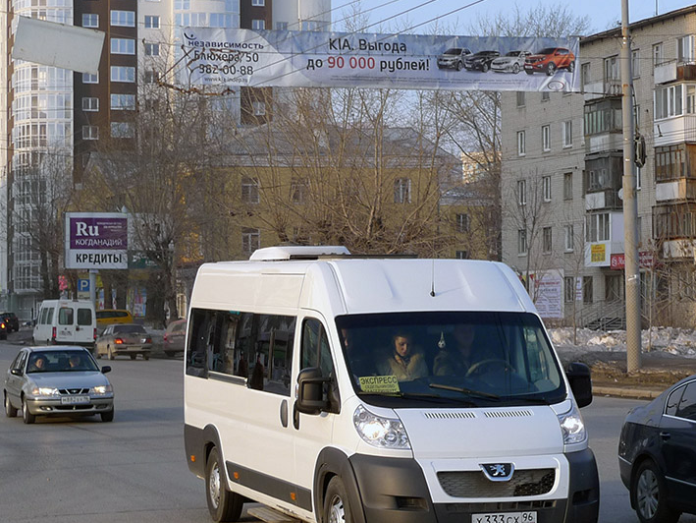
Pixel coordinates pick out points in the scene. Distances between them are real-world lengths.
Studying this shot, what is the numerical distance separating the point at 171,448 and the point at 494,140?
60.8 meters

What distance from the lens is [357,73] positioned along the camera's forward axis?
2744cm

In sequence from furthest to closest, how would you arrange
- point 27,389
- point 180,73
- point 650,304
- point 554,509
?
point 650,304 → point 180,73 → point 27,389 → point 554,509

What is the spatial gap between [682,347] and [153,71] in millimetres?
26306

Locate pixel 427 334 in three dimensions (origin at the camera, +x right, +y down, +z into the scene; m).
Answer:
(0.60, 0.55, 9.55)

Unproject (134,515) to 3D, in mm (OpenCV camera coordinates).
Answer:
(-2007, 2392, 12139)

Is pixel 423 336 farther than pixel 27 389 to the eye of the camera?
No

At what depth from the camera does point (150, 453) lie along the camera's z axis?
58.8ft

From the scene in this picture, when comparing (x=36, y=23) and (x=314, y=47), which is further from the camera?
(x=314, y=47)

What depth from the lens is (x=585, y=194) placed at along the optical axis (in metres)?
67.9

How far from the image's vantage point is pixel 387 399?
9029 millimetres

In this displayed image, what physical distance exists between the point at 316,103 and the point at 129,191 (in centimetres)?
2343

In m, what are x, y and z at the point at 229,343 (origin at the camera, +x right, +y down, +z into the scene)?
(-1.08, 0.75, 11.68)

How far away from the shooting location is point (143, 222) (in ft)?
199

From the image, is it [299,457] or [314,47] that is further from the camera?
[314,47]

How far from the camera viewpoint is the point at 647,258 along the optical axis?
4119cm

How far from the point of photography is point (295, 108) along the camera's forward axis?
42.6m

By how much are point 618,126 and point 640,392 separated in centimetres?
3971

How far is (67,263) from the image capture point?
63149 millimetres

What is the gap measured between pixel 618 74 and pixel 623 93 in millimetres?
35321

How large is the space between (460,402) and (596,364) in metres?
26.3

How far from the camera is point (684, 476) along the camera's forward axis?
10558mm

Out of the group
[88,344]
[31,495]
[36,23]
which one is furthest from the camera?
[88,344]
